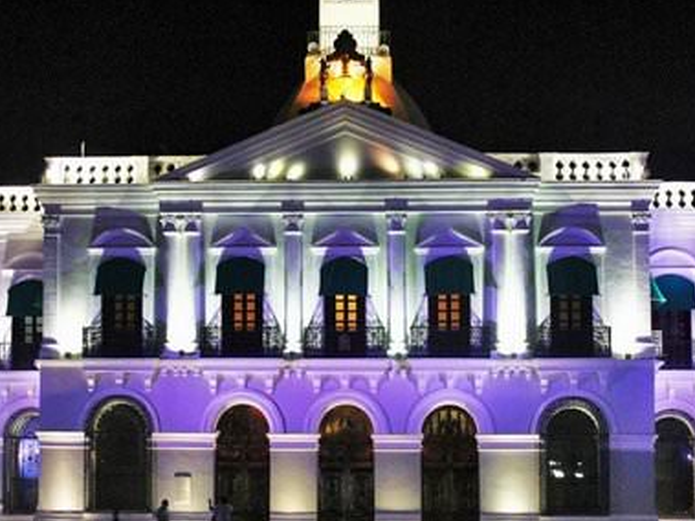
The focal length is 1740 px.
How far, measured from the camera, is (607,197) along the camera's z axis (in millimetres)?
42979

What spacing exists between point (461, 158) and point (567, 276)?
3.86 meters

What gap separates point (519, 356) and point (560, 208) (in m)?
3.99

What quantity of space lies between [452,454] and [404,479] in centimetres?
141

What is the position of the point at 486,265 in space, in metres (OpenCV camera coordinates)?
(3.38, 0.11, 42.30)

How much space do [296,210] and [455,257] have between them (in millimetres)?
4073

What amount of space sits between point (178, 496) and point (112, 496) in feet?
5.79

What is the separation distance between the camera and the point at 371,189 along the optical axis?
4253cm

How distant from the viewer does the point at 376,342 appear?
4209cm

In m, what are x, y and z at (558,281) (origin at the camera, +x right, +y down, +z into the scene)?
(5.11, 0.51, 42.20)

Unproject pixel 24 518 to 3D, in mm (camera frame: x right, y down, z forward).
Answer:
(-8276, 6605, 44508)

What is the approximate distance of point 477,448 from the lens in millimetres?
41904

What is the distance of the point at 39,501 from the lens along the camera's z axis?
140 ft

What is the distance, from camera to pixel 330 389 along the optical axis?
4196cm

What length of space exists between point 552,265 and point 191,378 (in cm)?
923

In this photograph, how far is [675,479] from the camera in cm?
4430

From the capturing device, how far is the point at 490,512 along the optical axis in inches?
1637

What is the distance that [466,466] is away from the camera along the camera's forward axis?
42234mm
